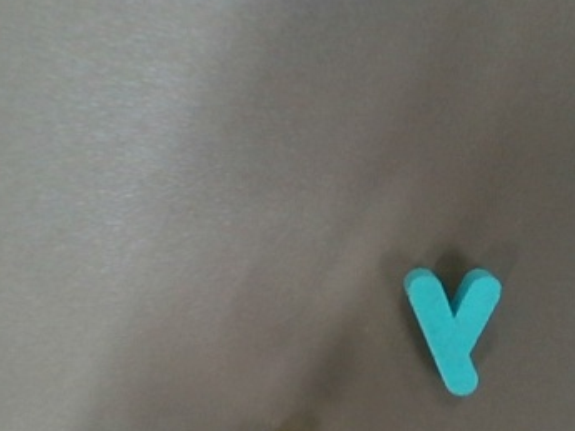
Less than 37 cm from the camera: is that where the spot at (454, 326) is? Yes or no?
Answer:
yes
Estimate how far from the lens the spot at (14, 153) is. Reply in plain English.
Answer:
As far as I can tell, the spot at (14, 153) is 16.3 cm from the camera.
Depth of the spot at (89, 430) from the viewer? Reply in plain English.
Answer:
The camera is separated from the spot at (89, 430) by 17.4 cm.
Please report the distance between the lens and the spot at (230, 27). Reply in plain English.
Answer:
From the lens, the spot at (230, 27) is about 15.5 cm away.
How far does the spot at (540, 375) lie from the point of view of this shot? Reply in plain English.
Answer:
The camera's distance to the spot at (540, 375) comes out to 16.5 cm.
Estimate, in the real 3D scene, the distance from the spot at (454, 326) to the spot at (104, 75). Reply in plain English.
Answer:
The spot at (454, 326) and the spot at (104, 75) are 10.3 cm apart.
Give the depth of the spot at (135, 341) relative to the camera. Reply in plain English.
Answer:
The camera is separated from the spot at (135, 341) by 16.9 cm.
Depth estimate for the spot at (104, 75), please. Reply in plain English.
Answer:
The range from the camera to the spot at (104, 75) is 15.8 cm.
